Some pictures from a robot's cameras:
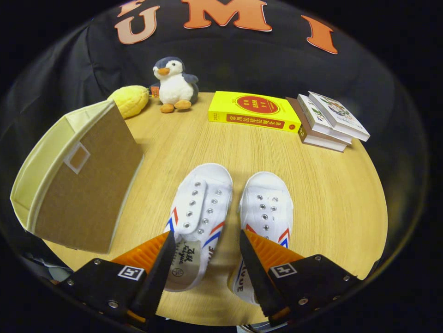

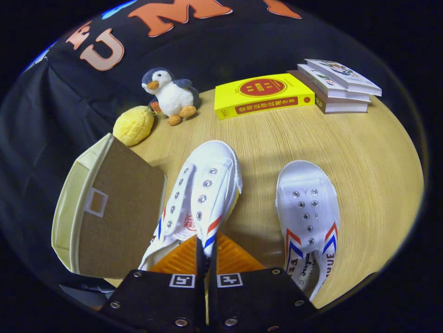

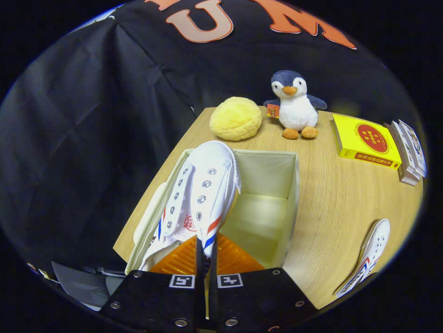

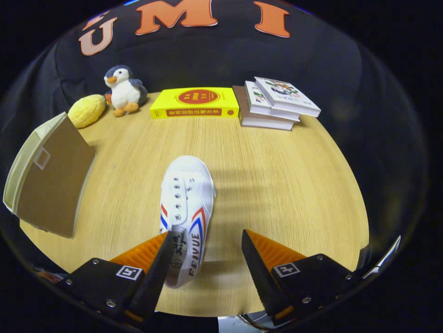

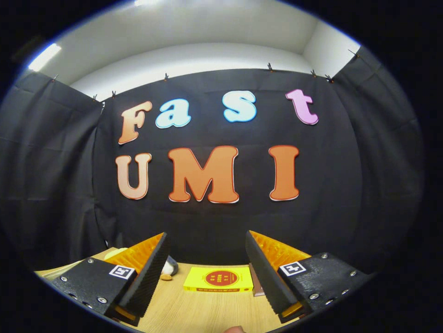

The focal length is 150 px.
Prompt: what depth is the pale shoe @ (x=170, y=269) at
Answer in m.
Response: 0.448 m

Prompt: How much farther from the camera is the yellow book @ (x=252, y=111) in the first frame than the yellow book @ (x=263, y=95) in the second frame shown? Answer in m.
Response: 0.061 m

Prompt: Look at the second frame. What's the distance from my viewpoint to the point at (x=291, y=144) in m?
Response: 0.266 m

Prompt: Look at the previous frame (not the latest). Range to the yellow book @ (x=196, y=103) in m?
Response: 0.395 m

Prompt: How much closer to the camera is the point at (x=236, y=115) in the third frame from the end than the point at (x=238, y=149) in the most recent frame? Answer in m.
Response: 0.344 m

